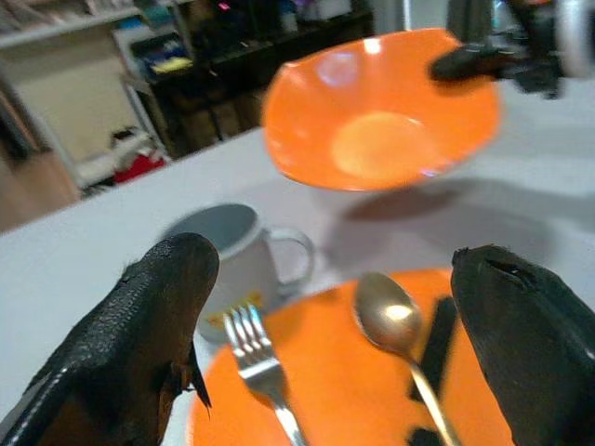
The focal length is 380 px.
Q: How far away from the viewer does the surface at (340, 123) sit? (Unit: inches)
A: That's 15.1 inches.
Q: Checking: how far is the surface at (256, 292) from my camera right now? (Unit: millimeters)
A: Looks like 277 millimeters.
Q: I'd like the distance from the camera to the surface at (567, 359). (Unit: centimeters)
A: Roughly 6.1 centimeters.
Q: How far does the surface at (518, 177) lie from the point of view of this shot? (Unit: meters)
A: Looks like 0.397 meters.
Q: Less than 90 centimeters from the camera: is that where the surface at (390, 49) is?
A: yes
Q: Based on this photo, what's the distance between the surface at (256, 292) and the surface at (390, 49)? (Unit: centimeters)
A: approx 26.9 centimeters
